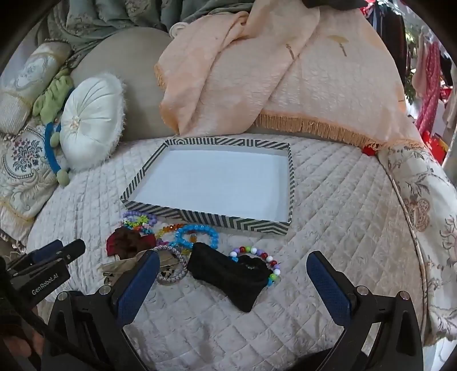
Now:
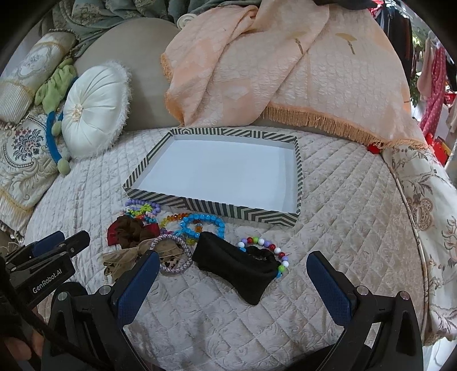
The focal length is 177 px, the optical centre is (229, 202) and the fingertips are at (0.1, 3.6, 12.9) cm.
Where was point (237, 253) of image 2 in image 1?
[230, 262]
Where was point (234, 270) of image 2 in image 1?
[227, 279]
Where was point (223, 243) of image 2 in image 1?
[215, 253]
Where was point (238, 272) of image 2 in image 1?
[230, 281]
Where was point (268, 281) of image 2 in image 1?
[260, 289]
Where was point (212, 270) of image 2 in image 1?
[206, 279]
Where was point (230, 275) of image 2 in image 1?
[223, 284]
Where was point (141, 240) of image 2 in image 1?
[139, 251]
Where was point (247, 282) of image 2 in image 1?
[239, 290]
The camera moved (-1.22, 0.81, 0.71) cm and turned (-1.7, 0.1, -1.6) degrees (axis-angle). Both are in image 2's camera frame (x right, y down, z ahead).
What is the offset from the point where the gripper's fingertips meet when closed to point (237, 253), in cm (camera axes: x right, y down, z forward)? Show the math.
Same point in image 1: (230, 262)
Lens distortion: small
With the camera's turn undone = (230, 262) rotated by (1.7, -0.1, 1.6) degrees = (228, 256)
Disparity in x = 228 - 237 = -9 px, too small to triangulate
Depth ≈ 20.1 cm
Right of the camera = (x - centre x) × depth / focal length = (237 - 229) × 20.1 / 177 = 0.9 cm
Down from the camera = (y - centre y) × depth / focal length = (253 - 202) × 20.1 / 177 = 5.8 cm
Offset = (right, down, depth) - fingertips = (0.9, 5.8, 20.1) - (0.1, 3.6, 12.9) = (0.8, 2.2, 7.2) cm
Between the fingers? no
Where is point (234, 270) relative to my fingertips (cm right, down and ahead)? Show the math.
Same point in image 1: (227, 279)
Lens distortion: too large to triangulate
Depth ≈ 18.8 cm
Right of the camera ≈ 0.6 cm
Down from the camera ≈ 7.7 cm
Offset = (right, down, depth) - fingertips = (0.6, 7.7, 18.8) - (0.1, 3.6, 12.9) = (0.5, 4.1, 5.9) cm
Between the fingers? no
